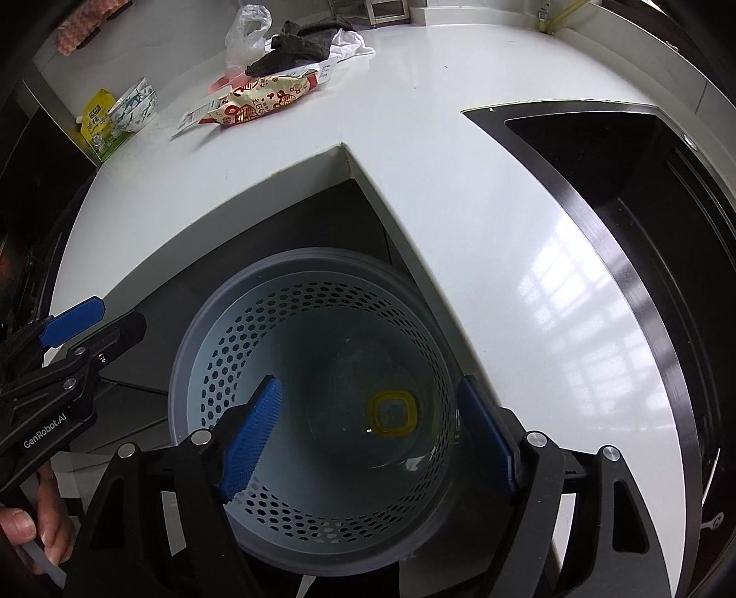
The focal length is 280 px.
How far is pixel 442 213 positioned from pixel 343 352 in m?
0.294

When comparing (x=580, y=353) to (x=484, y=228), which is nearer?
(x=580, y=353)

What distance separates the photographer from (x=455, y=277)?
12.4cm

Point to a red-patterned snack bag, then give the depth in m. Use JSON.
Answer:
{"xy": [262, 101], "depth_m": 0.195}

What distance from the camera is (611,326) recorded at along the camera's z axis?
101 millimetres

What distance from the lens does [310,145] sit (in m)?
0.176

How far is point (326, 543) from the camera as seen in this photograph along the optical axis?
0.174m

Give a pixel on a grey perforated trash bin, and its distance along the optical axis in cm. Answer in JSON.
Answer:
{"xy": [295, 267], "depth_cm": 22.9}

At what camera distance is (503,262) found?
122mm

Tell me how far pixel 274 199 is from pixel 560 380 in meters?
0.212

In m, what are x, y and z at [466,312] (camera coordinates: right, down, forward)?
(0.042, -0.001, 0.117)

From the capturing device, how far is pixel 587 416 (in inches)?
3.57

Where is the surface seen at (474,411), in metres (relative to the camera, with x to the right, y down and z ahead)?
(0.038, 0.035, 0.093)

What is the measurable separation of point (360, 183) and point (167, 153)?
27.6cm

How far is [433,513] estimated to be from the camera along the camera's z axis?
0.467 feet

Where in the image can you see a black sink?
(644,193)

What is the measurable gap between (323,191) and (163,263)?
14.7 centimetres

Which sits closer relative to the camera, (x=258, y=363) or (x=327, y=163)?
(x=327, y=163)

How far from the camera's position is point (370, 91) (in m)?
0.196

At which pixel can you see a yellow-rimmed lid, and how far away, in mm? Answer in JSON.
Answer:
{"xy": [392, 413], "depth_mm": 400}

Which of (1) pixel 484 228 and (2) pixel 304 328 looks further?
(2) pixel 304 328
